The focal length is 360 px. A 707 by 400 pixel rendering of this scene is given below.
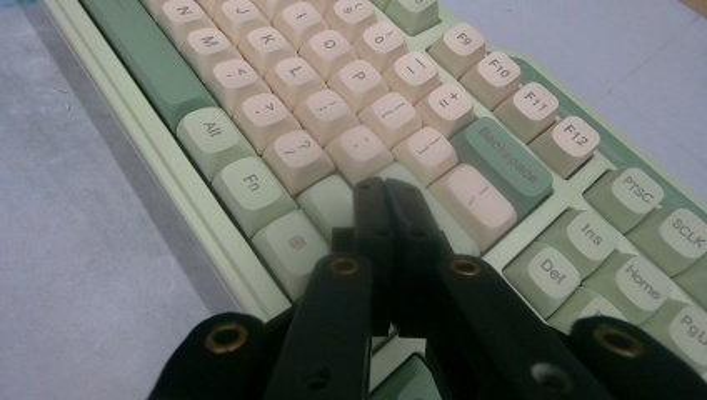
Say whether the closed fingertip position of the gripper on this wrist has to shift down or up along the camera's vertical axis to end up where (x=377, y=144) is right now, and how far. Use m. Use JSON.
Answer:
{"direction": "up", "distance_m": 0.027}

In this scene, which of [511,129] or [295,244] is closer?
[295,244]

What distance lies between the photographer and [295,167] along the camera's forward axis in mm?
112

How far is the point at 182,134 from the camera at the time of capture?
0.117 metres

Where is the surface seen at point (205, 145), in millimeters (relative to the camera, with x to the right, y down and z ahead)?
(-45, -17, 112)

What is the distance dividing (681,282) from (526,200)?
0.057m

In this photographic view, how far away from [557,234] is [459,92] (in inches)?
2.35

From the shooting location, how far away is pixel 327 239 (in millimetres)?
105

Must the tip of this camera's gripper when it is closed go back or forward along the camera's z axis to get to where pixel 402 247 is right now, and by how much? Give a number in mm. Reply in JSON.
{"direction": "back", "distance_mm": 35}

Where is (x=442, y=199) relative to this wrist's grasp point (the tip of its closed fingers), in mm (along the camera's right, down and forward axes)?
(21, -9, 6)

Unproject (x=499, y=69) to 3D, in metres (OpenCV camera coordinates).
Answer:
(0.057, -0.051, 0.139)

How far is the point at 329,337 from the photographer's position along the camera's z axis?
0.056 metres

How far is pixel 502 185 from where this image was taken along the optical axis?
12.1 cm

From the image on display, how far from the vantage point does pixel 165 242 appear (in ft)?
0.408

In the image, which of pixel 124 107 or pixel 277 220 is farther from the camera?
pixel 124 107

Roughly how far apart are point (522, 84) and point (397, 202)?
0.315ft

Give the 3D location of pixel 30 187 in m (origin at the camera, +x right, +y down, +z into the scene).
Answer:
(-0.112, -0.005, 0.125)

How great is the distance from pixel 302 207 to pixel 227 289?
0.109 feet

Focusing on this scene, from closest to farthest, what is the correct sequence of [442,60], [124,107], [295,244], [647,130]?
[295,244] → [124,107] → [442,60] → [647,130]

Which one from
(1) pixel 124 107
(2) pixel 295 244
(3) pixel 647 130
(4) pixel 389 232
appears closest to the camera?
(4) pixel 389 232

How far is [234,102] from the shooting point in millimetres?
123

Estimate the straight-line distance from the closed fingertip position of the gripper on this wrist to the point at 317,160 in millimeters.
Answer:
29

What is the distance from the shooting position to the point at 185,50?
0.433 feet

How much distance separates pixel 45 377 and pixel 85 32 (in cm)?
11.9

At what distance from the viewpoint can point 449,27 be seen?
15.8cm

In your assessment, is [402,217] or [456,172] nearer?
[402,217]
